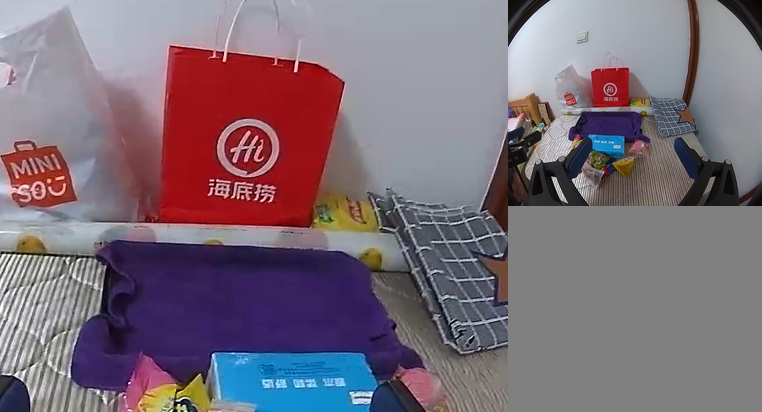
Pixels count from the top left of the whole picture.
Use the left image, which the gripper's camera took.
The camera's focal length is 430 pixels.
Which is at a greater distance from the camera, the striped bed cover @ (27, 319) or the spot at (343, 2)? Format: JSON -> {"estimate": "spot at (343, 2)"}
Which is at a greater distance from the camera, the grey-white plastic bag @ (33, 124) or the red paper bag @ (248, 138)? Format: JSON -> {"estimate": "red paper bag"}
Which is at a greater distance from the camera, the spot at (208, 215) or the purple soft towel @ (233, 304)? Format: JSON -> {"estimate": "spot at (208, 215)"}
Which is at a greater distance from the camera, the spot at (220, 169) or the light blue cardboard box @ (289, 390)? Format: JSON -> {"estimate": "spot at (220, 169)"}
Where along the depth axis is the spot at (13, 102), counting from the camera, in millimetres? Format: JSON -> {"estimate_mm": 427}
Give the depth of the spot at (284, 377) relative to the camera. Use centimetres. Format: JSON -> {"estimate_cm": 34.8}
